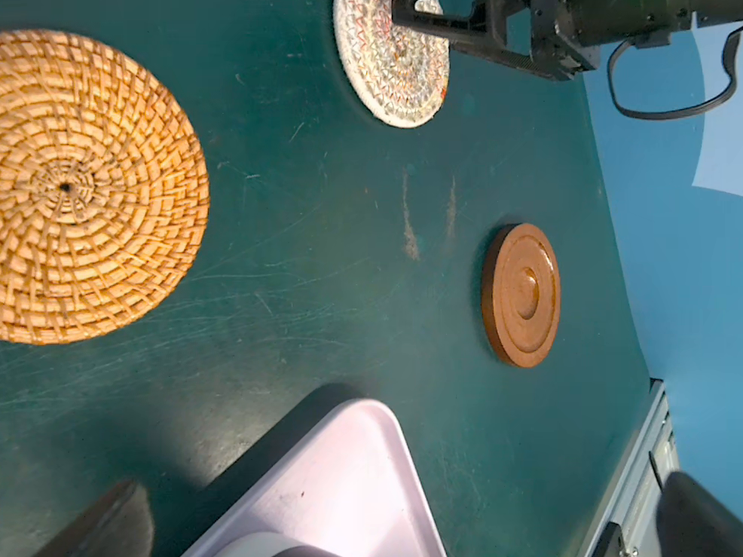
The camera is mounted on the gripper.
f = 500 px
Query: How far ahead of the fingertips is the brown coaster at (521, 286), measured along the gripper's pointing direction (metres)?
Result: Only counting the approach direction, the brown coaster at (521, 286) is forward of the fingertip plane by 0.275 m.
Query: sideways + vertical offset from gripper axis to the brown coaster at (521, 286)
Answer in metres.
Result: The alignment correction needed for the brown coaster at (521, 286) in the gripper's frame is 0.099 m to the right and 0.149 m down.
